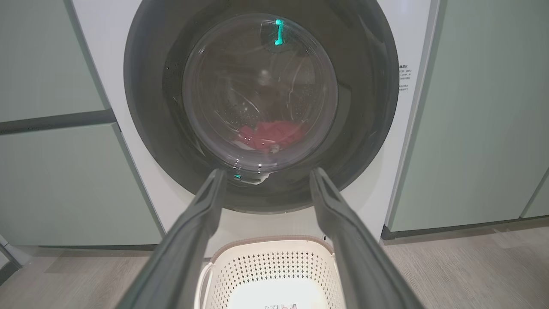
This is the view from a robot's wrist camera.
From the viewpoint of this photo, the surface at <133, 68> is 0.353 meters away.
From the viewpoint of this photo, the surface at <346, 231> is 0.071 meters away.
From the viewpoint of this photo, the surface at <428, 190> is 0.548 meters away.
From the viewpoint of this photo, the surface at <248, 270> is 0.584 meters away.
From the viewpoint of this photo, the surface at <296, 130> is 0.505 meters away.
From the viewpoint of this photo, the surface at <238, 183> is 0.485 meters away.
